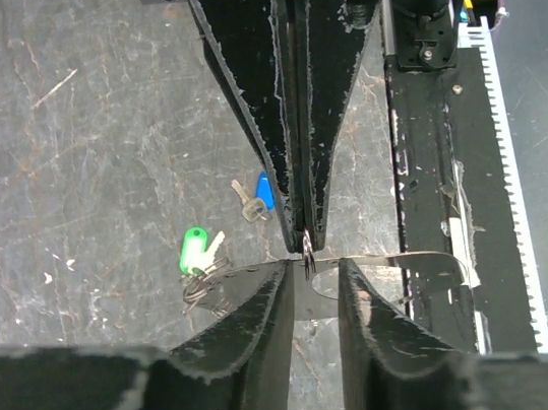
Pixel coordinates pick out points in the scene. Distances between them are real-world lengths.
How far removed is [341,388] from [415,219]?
17.9cm

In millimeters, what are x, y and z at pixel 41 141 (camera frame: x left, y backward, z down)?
(258, -519, -71)

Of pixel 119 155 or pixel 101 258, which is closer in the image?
pixel 101 258

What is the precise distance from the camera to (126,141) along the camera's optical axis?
20.00 inches

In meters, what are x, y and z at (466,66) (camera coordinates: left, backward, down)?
(-0.225, -0.496, -0.163)

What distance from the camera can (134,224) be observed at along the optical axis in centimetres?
46.8

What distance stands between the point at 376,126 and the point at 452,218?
132mm

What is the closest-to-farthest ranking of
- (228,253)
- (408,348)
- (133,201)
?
(408,348) → (228,253) → (133,201)

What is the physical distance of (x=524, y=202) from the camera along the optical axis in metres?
0.428

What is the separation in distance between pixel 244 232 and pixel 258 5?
0.365m

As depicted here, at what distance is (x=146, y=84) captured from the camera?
0.535 meters

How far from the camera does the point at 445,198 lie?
44.0 cm

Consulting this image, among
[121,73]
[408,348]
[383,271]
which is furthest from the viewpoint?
[121,73]

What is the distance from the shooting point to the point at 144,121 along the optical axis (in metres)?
0.516

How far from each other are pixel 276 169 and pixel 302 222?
22mm

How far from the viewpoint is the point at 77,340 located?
1.408 ft

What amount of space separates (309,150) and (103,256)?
39.1cm

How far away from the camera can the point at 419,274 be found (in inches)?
16.30

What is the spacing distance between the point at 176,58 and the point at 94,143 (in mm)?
141

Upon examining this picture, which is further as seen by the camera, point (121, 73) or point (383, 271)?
point (121, 73)

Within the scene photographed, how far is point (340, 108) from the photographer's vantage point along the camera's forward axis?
4.37 inches

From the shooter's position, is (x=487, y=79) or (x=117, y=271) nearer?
(x=117, y=271)

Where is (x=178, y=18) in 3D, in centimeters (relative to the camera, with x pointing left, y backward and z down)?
(11.8, -57.1, -23.4)
